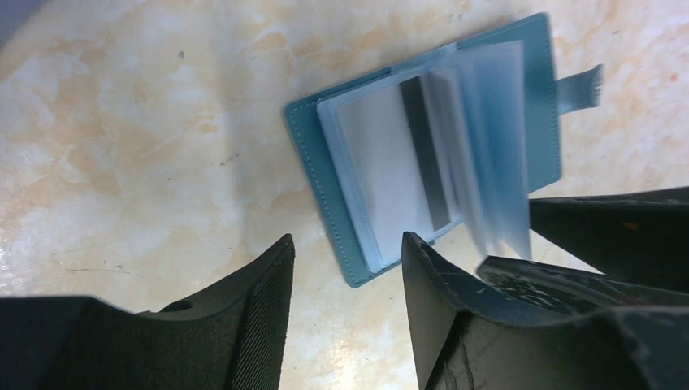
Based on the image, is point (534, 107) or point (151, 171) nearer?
point (151, 171)

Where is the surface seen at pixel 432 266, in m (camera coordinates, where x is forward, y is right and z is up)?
(0.104, 0.024, -0.021)

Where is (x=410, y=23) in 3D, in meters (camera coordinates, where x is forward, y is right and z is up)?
(0.177, 0.031, 0.087)

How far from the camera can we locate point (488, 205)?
0.180 metres

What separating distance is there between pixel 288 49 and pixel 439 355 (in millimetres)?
133

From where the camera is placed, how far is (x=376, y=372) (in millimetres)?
218

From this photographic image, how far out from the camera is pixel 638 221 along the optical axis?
0.443ft

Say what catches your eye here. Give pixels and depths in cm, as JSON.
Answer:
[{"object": "pale silvery dark-striped card", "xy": [378, 179], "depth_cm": 18.2}]

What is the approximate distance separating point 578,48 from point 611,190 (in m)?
0.128

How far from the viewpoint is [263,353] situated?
9.1 cm

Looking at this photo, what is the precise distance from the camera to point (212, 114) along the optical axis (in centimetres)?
14.6

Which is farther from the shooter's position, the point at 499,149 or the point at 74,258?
the point at 499,149

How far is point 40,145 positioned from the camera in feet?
0.405

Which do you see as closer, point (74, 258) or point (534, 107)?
point (74, 258)

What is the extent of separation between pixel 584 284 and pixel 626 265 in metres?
0.049

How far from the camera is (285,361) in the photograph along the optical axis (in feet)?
0.615

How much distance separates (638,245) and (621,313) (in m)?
0.140

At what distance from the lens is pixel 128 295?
0.147m
